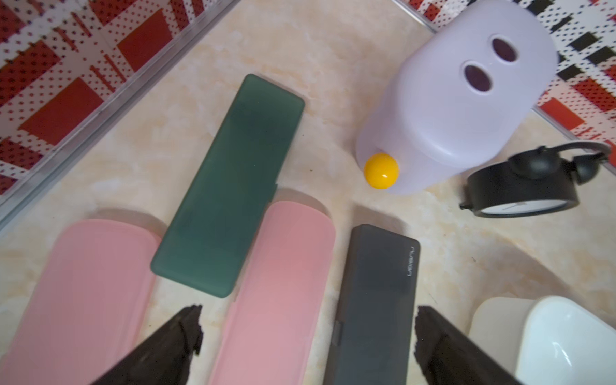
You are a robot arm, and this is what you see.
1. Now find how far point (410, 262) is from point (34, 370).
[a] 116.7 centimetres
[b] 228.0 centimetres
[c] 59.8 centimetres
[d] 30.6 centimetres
[d]
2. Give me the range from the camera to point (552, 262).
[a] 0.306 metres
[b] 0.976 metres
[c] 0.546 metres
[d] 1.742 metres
[a]
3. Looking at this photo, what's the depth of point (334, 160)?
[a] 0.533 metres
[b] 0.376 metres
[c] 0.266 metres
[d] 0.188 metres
[c]
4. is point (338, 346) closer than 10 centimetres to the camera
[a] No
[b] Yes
[a]
